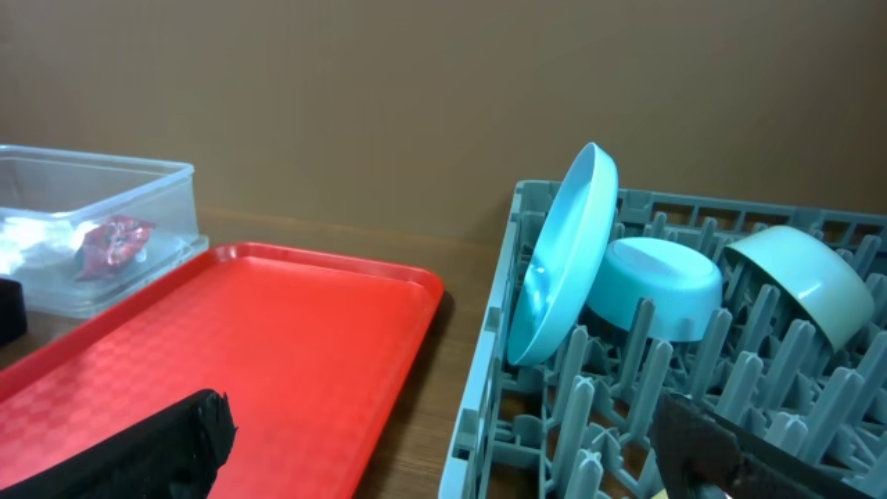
> Do we move right or left to line up with the red tray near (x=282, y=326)?
(1) left
(2) right
(1) left
> Please estimate how far the red tray lies ahead of the gripper tips along its pointing axis.
(1) 29 cm
(2) 14 cm
(1) 29 cm
